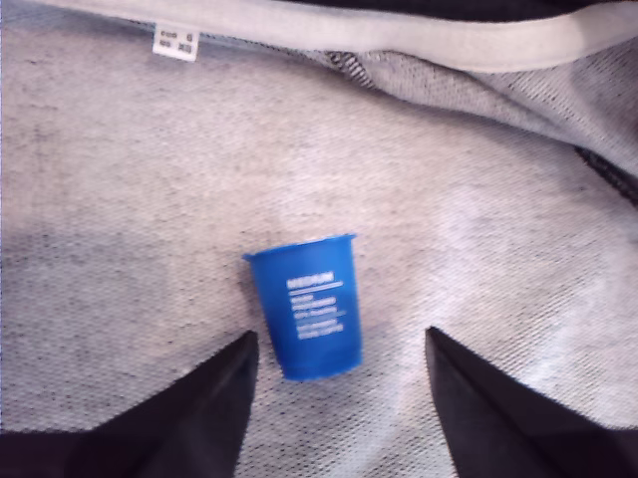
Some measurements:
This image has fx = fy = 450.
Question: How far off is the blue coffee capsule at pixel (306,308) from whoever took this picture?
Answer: 117 mm.

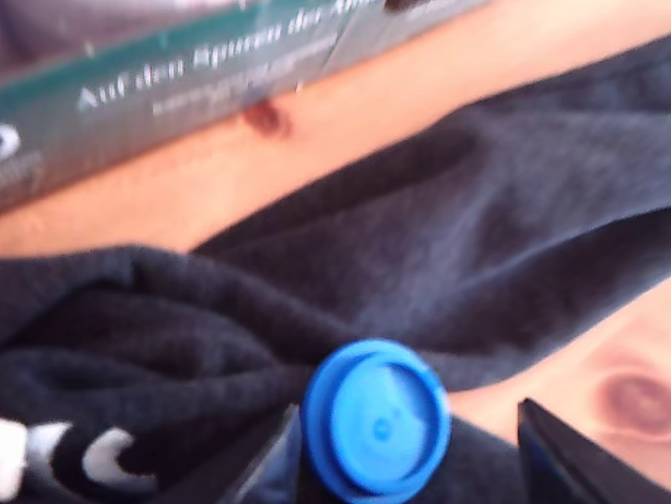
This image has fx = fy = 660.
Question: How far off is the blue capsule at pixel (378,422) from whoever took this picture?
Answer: 130 mm.

